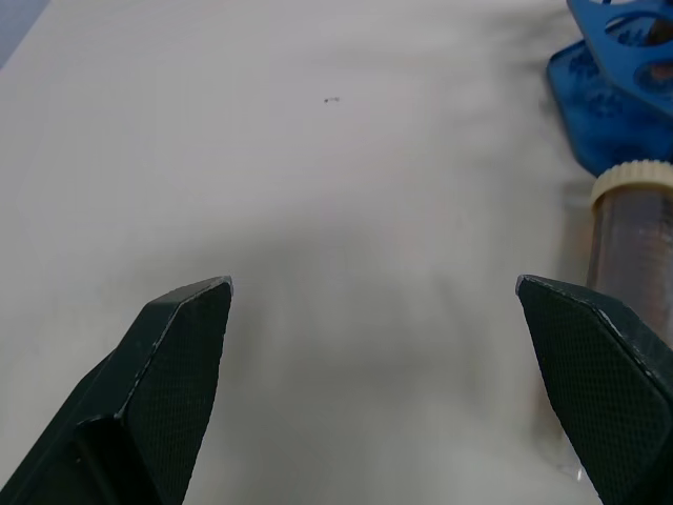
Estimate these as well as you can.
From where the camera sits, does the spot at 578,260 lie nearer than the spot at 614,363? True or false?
False
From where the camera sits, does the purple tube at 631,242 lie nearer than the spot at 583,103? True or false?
True
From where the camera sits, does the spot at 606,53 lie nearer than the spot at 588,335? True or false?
False
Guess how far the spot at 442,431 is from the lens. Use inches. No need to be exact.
5 in
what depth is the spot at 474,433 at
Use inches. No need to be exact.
5 in
